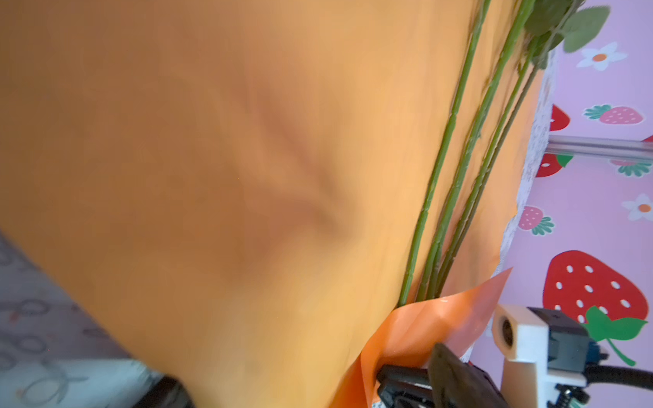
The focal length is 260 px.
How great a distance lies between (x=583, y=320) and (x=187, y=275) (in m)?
0.83

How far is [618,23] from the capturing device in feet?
1.43

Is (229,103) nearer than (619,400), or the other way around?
(229,103)

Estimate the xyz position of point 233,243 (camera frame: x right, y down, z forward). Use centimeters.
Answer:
(-3.4, 1.3, 9.2)

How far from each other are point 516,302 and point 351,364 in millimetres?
689

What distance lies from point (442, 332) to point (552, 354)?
75 mm

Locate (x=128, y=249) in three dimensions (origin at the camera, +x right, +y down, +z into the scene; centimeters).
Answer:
(-5.4, 1.2, 6.9)

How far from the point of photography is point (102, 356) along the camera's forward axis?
0.07 meters

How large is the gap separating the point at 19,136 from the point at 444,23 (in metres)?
0.19

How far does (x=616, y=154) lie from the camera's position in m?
0.65

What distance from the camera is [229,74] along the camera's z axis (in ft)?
0.25

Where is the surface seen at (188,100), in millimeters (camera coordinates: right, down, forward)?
(-38, -26, 71)

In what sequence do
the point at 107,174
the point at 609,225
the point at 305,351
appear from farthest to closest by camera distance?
the point at 609,225, the point at 305,351, the point at 107,174

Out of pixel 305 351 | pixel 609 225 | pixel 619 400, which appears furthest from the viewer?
pixel 609 225

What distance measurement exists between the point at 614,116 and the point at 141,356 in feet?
2.90

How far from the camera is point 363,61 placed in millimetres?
113

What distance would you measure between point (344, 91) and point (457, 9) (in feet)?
0.37

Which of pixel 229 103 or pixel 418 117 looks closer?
pixel 229 103

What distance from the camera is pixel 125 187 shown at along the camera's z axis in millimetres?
66

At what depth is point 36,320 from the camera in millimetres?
60

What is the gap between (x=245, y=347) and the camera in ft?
0.36

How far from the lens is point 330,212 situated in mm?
125

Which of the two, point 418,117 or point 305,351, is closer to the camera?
point 305,351
